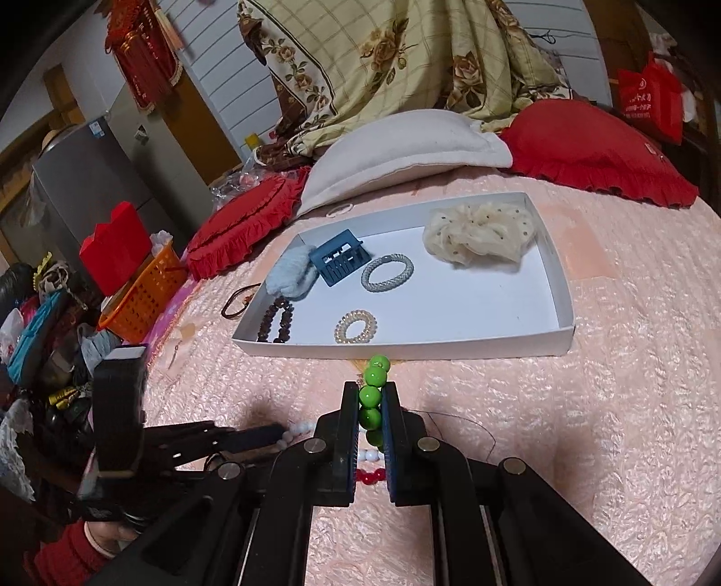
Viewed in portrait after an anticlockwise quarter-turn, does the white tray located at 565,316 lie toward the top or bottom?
top
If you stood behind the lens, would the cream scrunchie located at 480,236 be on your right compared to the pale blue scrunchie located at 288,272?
yes
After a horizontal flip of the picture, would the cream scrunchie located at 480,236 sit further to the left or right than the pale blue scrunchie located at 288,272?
left
